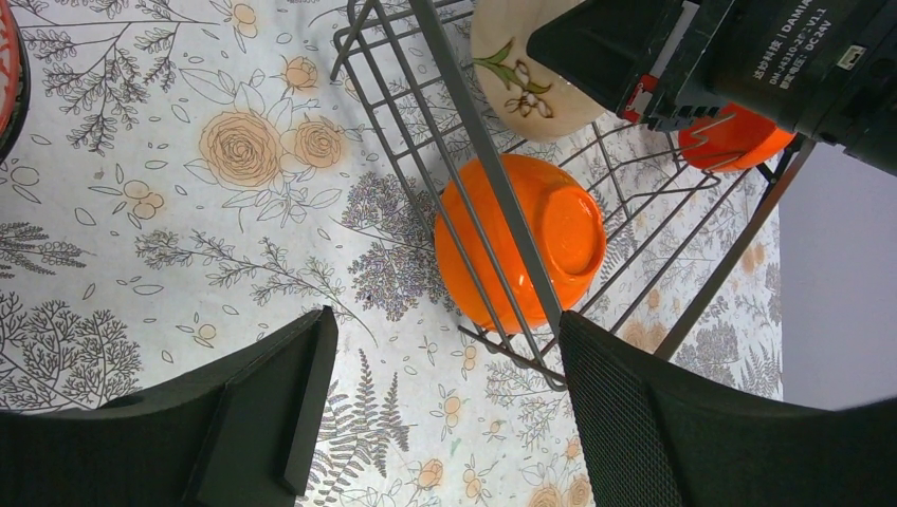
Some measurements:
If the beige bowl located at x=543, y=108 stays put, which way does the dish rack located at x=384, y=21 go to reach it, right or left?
right

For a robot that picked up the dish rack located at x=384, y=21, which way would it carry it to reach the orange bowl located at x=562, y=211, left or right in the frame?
right

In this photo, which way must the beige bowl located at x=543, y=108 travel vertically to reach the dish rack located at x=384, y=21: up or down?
up

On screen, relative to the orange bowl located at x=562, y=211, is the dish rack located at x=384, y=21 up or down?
up

